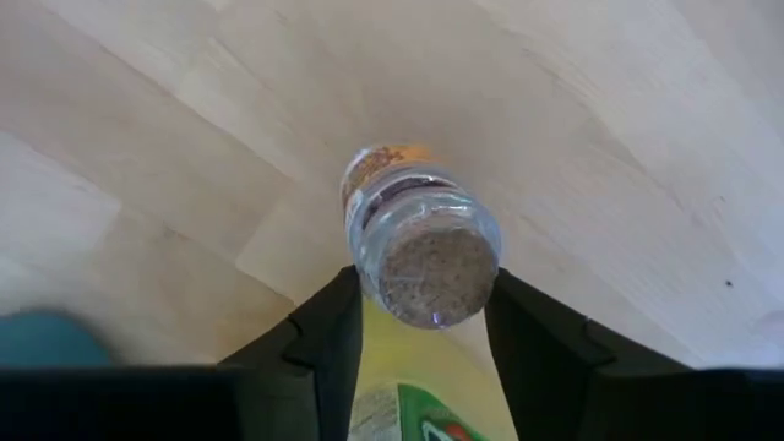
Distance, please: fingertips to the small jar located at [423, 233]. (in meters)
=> 0.024 meters
